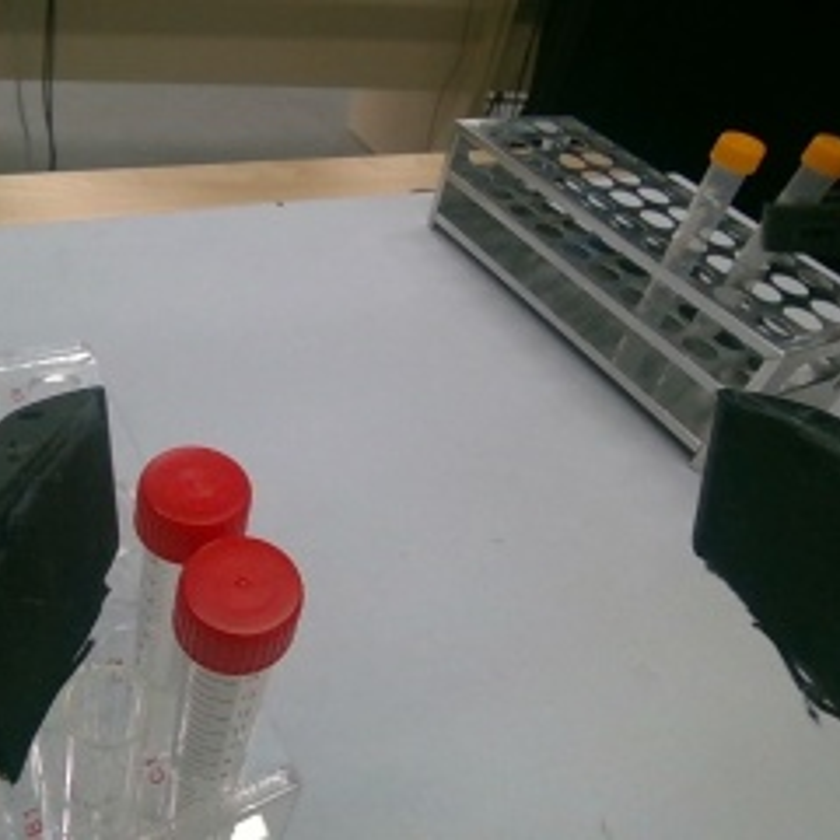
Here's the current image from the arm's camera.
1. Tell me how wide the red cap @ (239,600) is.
19 millimetres
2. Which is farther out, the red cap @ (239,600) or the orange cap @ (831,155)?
the orange cap
